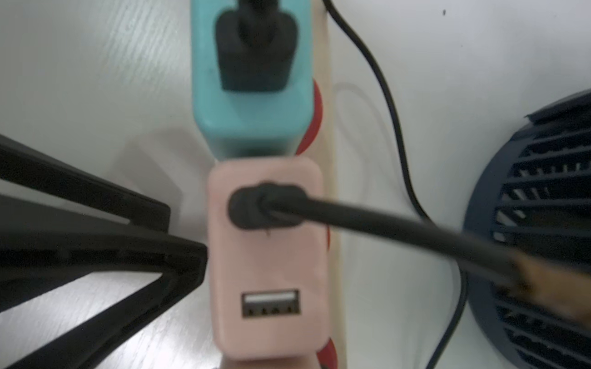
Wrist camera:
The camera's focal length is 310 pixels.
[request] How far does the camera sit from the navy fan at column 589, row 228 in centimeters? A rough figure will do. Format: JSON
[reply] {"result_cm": 11}
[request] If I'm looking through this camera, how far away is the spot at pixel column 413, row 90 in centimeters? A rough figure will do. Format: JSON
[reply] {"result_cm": 15}
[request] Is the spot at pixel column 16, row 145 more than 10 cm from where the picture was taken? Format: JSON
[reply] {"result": false}
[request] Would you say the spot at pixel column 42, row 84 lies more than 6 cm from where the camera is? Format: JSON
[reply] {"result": true}
